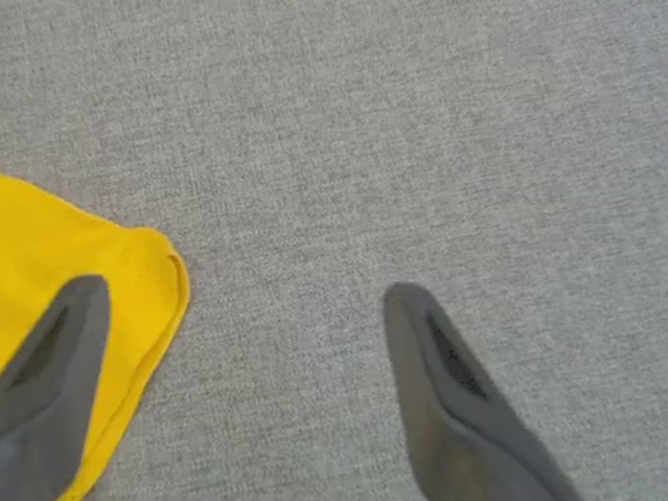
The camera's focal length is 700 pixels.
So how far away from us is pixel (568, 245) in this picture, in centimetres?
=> Approximately 18.4 centimetres.
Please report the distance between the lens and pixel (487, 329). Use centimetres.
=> Roughly 17.5 centimetres.
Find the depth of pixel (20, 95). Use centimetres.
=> Depth: 19.4 centimetres.
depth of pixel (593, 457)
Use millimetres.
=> Somewhere near 167 millimetres.
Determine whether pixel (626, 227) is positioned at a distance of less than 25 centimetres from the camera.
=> yes
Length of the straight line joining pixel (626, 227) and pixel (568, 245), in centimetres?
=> roughly 1.5 centimetres
